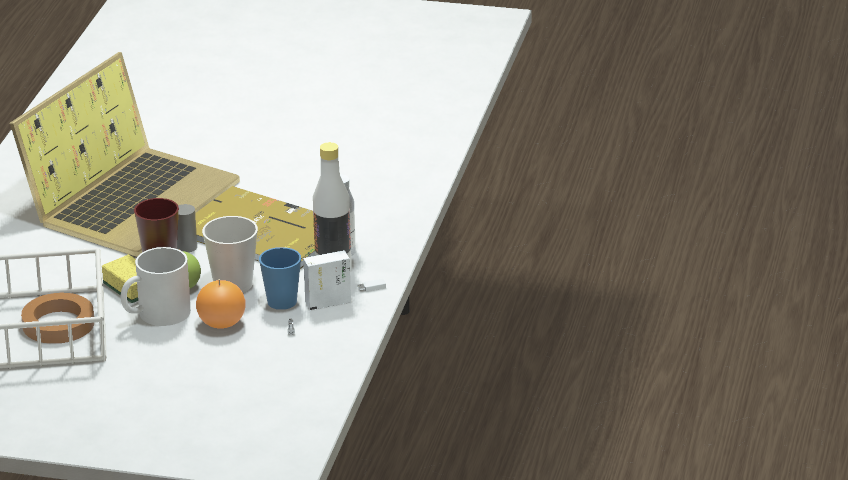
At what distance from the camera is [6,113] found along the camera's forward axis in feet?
22.72

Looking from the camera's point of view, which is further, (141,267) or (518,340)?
(518,340)

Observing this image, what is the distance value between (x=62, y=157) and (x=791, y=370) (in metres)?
1.73

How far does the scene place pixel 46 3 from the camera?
24.414ft

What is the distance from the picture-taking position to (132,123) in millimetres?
5083

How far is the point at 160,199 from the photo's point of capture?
477.2 cm

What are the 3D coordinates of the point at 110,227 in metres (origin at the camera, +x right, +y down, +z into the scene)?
(-0.531, -0.021, 4.881)

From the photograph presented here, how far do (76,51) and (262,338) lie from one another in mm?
1096

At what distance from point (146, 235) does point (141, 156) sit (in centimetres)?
38.8

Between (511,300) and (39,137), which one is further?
(511,300)

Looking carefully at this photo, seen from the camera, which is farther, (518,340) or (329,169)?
(518,340)

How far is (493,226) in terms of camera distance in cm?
643.0

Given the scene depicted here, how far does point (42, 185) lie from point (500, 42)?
1.03m

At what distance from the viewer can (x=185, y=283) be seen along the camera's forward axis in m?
4.62

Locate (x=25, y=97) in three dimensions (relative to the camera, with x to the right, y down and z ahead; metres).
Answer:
(-0.967, -0.346, 6.996)

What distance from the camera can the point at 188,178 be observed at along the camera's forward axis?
502.4cm

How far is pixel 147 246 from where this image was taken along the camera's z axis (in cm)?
474.8

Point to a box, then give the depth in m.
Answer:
[327, 280], 4.651 m
